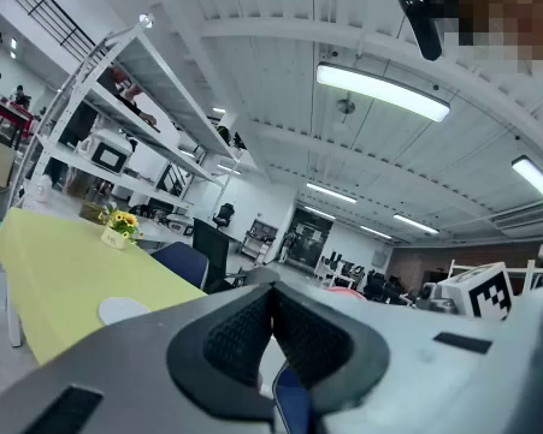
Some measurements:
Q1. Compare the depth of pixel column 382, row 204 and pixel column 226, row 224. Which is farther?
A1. pixel column 226, row 224

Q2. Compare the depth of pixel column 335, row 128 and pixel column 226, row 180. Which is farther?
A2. pixel column 226, row 180

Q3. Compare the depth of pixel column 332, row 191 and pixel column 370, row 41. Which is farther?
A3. pixel column 332, row 191

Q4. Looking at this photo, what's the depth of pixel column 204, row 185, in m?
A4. 2.64

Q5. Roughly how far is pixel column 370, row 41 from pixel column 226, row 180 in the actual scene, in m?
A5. 2.30

